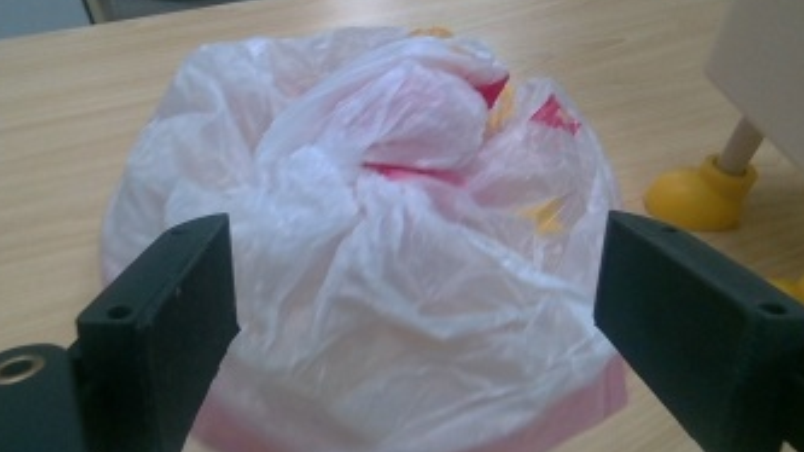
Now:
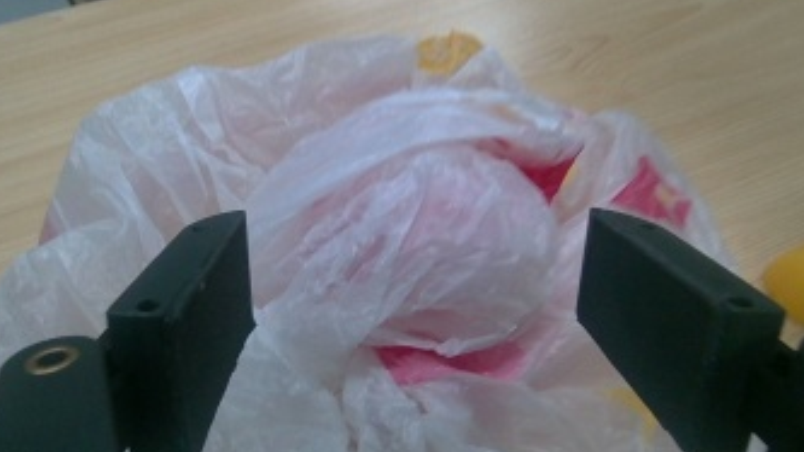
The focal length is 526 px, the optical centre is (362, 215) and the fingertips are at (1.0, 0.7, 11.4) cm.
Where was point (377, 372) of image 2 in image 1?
[376, 175]
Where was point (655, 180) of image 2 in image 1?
[557, 106]
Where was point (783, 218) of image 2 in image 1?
[663, 165]
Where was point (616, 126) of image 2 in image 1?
[536, 80]
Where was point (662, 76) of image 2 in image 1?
[590, 80]
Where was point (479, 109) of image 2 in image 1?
[442, 45]
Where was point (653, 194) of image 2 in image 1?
[555, 114]
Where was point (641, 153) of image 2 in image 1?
[550, 93]
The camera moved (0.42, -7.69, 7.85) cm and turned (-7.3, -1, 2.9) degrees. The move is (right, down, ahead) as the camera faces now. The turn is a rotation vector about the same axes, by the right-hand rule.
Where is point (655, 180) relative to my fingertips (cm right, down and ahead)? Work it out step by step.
Match in image 1: (557, 106)
Lens distortion: small
Corrected for the turn = (557, 106) rotated by (7.3, 1, -2.9) degrees = (567, 22)
Shift in y = 22 − 180 = -158 px
Pixels from centre = 22 − 215 = -193 px
Depth = (focal length × move down − pixels from centre × move ahead) / shift = (526 × (-7.69) − (-193) × 7.85) / (-158) = (-4044.94 − (-1515.05)) / (-158) = -2529.89 / (-158) = 16.0 cm
Right of the camera = (x − centre x) × depth / focal length = (655 − 362) × 16.0 / 526 = 8.9 cm
Down from the camera = (y − centre y) × depth / focal length = (180 − 215) × 16.0 / 526 = -1.1 cm
From the fingertips = (right, down, depth) − fingertips = (8.9, -1.1, 16.0) − (1.0, 0.7, 11.4) = (7.9, -1.8, 4.6) cm
Between the fingers? no
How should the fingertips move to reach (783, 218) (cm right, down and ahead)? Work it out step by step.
Match in image 1: (663, 165)
Lens distortion: small
Corrected for the turn = (663, 165) rotated by (7.3, 1, -2.9) degrees = (678, 79)
Shift in y = 79 − 218 = -139 px
Pixels from centre = 79 − 215 = -136 px
Depth = (focal length × move down − pixels from centre × move ahead) / shift = (526 × (-7.69) − (-136) × 7.85) / (-139) = (-4044.94 − (-1067.6)) / (-139) = -2977.34 / (-139) = 21.4 cm
Right of the camera ≈ 17.3 cm
Down from the camera ≈ 0.1 cm
From the fingertips = (right, down, depth) − fingertips = (17.3, 0.1, 21.4) − (1.0, 0.7, 11.4) = (16.3, -0.6, 10.0) cm
Between the fingers? no
